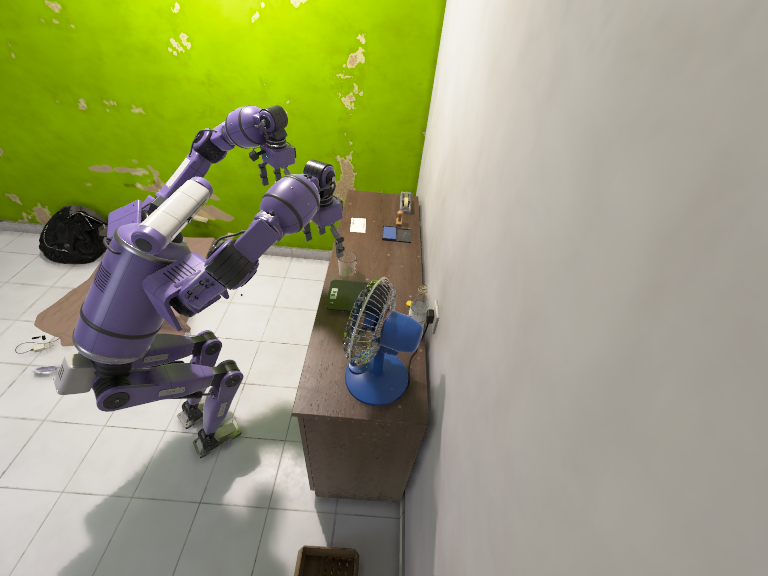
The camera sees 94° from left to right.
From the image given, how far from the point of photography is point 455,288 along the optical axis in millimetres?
966

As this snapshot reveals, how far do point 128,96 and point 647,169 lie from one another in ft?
8.857

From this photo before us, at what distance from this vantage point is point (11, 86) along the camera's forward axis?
210.1 cm

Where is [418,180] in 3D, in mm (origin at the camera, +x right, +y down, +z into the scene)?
(227, -708, 2367)

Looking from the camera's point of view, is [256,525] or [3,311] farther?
[3,311]

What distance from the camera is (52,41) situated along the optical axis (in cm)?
193.5

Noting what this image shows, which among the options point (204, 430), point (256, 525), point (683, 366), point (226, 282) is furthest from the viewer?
point (204, 430)

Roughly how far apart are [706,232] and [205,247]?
9.413 feet

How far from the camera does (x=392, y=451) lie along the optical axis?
126.6 cm

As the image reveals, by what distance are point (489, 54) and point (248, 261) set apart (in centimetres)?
73.5

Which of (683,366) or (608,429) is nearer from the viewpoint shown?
(683,366)

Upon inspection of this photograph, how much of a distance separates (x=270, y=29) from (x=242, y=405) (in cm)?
197.4

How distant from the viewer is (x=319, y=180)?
94.3cm

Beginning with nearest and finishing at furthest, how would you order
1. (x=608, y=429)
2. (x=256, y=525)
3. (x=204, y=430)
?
(x=608, y=429)
(x=256, y=525)
(x=204, y=430)

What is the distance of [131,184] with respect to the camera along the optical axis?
2504 mm

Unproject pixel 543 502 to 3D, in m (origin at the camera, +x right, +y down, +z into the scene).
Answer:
(0.182, 0.245, 0.410)

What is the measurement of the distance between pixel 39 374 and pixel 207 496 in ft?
4.067

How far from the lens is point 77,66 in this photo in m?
2.013

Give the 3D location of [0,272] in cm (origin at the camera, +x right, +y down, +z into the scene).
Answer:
(-265.4, -10.7, 248.7)

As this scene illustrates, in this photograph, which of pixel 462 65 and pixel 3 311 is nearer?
pixel 462 65

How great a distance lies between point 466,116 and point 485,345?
27.52 inches

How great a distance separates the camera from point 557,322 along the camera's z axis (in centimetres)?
41.5

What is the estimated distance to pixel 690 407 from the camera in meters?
0.235
